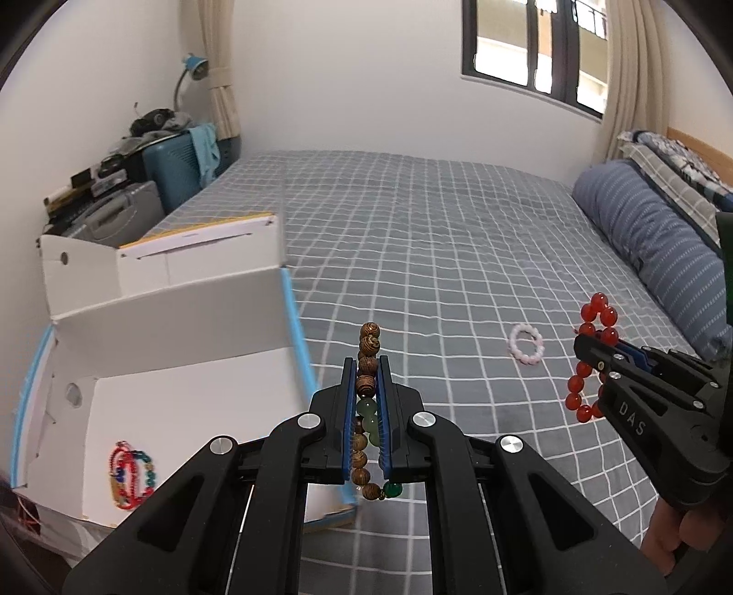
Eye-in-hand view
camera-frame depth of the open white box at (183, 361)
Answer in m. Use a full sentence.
The depth at the open white box at (183, 361) is 0.303 m.
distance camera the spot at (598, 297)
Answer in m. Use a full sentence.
By my estimate, the spot at (598, 297) is 0.142 m from the camera.
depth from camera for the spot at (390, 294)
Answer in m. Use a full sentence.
The depth at the spot at (390, 294) is 0.447 m.
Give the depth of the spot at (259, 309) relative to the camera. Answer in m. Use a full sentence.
The image puts the spot at (259, 309) at a depth of 0.296 m.
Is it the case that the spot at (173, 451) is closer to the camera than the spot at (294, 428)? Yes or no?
no
